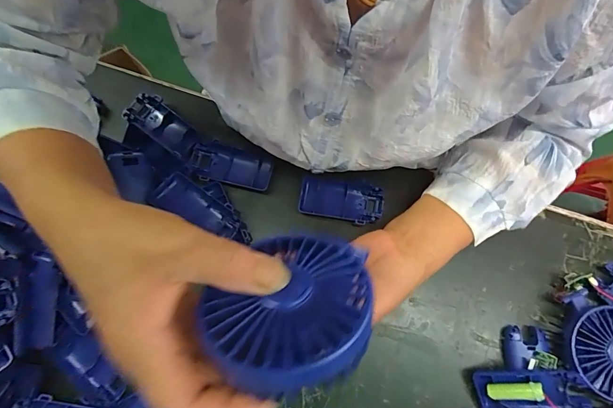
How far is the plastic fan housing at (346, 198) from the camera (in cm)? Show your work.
Opposite edges: (300, 191), (383, 205)
Physical size: about 9.9 cm
Size in the image = sqrt((383 - 300)^2 + (205 - 191)^2) = 84 px
Focal length: about 360 px
Distance from the camera = focal length * physical size / size in the image = 360 * 9.9 / 84 = 42.4 cm
